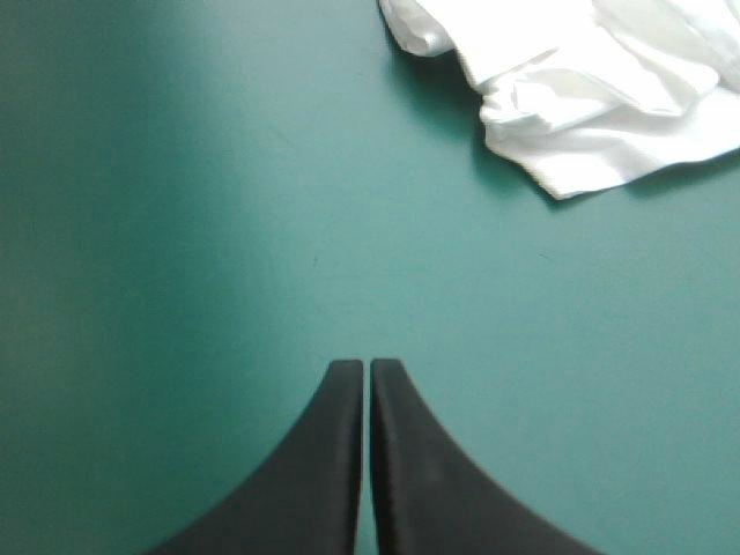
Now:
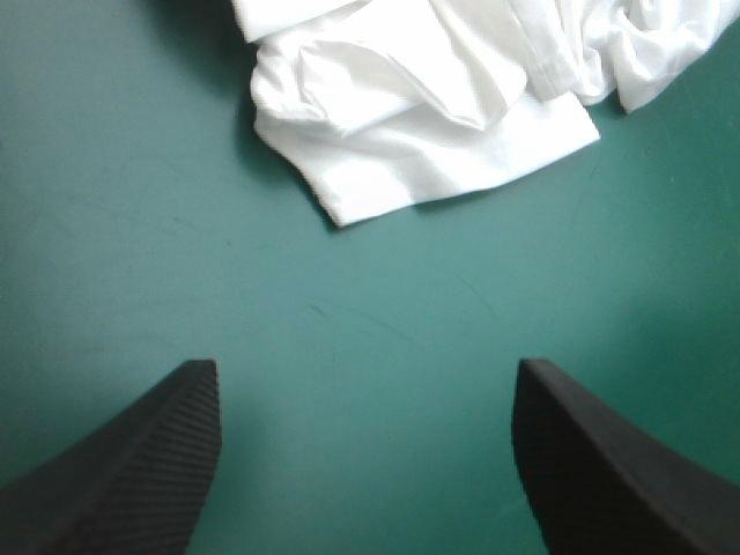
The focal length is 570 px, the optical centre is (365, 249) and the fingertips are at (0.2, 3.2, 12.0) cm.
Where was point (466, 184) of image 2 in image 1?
[670, 159]
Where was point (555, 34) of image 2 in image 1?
[735, 34]
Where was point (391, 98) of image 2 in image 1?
[591, 102]
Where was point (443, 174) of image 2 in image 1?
[646, 153]
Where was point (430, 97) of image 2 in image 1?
[624, 96]
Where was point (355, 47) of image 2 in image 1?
[556, 71]
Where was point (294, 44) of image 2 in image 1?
[507, 81]
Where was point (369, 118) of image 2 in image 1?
[574, 117]
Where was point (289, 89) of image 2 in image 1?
[507, 107]
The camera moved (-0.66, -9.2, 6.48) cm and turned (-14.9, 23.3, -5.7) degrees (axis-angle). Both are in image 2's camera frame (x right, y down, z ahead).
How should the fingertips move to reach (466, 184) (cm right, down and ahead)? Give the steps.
Same point in image 1: (670, 159)
Lens distortion: small
With the camera's turn undone = (670, 159) rotated by (14.9, -23.3, 5.7) degrees = (437, 36)
Disparity in y = 36 - 184 = -148 px
Pixels from centre = 36 - 249 = -213 px
Depth = (focal length × move down - pixels from centre × move ahead) / disparity = (570 × (-9.2) - (-213) × 6.48) / (-148) = (-5244 - (-1380.24)) / (-148) = -3863.76 / (-148) = 26.1 cm
Right of the camera = (x - centre x) × depth / focal length = (466 - 365) × 26.1 / 570 = 4.6 cm
Down from the camera = (y - centre y) × depth / focal length = (184 - 249) × 26.1 / 570 = -3.0 cm
From the fingertips = (right, down, depth) - fingertips = (4.6, -3.0, 26.1) - (0.2, 3.2, 12.0) = (4.4, -6.2, 14.1) cm
Between the fingers? no
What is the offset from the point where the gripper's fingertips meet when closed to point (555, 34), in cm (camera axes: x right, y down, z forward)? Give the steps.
Same point in image 1: (735, 34)
Lens distortion: small
With the camera's turn undone = (735, 34) rotated by (14.9, -23.3, 5.7) degrees = (511, -76)
Disparity in y = -76 - 34 = -110 px
Pixels from centre = -76 - 249 = -325 px
Depth = (focal length × move down - pixels from centre × move ahead) / disparity = (570 × (-9.2) - (-325) × 6.48) / (-110) = (-5244 - (-2106)) / (-110) = -3138 / (-110) = 28.5 cm
Right of the camera ≈ 9.4 cm
Down from the camera ≈ -10.6 cm
From the fingertips = (right, down, depth) - fingertips = (9.4, -10.6, 28.5) - (0.2, 3.2, 12.0) = (9.2, -13.8, 16.5) cm
Between the fingers? no
